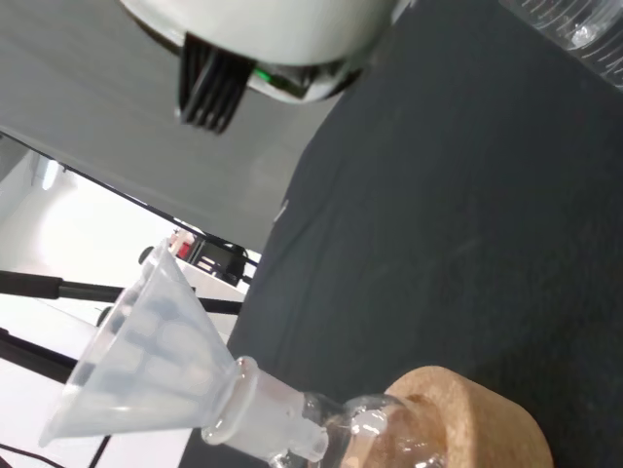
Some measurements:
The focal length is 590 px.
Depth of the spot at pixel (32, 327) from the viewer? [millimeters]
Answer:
2658 mm
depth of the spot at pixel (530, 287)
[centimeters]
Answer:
22.6 cm
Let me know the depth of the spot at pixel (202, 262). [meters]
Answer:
3.518 m
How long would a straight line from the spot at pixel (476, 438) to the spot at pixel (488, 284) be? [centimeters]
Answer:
10.1 cm
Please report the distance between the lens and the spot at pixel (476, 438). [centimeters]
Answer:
16.3 cm
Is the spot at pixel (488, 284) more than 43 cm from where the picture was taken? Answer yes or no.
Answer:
no
